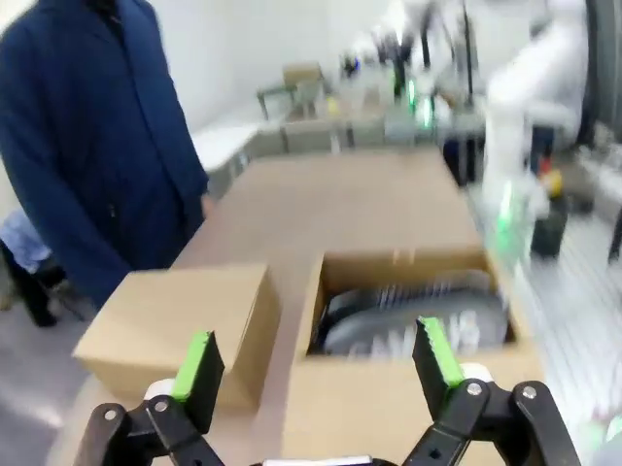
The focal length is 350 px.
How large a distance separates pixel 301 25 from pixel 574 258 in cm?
308.6

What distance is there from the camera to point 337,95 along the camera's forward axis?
2.300 metres

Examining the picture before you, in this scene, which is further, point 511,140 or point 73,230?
point 511,140

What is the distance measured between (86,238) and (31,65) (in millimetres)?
324

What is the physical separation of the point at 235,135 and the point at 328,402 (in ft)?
4.820

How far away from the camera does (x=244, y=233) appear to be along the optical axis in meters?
0.730

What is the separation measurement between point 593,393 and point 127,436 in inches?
25.34

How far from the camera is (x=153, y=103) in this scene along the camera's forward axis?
2.066 feet

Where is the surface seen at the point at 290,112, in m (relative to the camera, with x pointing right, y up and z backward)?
(-0.124, 0.751, -2.006)

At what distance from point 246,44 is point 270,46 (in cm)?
25.5

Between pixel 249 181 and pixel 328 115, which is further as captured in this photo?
pixel 328 115

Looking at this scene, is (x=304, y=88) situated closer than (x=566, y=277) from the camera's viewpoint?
No

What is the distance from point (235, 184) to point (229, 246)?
32.3 centimetres

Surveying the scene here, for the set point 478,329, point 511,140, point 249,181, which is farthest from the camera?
point 249,181

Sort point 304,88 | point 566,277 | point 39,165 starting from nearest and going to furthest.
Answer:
point 39,165 < point 566,277 < point 304,88

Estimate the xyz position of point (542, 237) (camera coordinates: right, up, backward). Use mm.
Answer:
(532, 2, -688)

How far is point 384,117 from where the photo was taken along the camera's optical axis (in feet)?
6.069

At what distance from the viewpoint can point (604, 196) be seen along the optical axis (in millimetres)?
770

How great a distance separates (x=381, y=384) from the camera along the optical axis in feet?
0.981

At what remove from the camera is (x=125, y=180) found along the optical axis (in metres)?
0.608

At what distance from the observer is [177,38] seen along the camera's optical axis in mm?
2451

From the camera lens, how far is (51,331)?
5.392 ft

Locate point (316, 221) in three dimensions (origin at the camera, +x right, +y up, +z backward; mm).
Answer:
(11, 34, -721)
